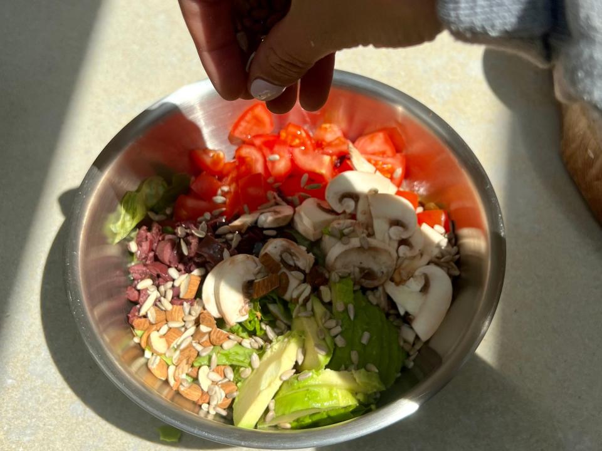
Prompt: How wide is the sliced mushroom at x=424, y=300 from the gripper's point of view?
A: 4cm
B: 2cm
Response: A

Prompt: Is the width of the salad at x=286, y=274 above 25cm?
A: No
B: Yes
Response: A

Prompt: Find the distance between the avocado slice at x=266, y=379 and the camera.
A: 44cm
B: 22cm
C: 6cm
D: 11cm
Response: A

